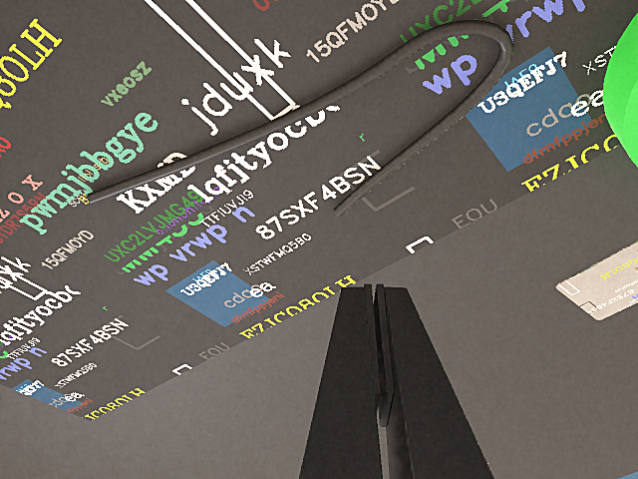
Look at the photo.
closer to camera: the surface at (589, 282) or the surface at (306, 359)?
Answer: The surface at (589, 282)
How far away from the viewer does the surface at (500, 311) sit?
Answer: 14.4 inches
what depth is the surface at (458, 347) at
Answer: 15.6 inches
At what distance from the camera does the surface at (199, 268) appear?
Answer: 13.1 inches
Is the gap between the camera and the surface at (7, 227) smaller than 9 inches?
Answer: Nope
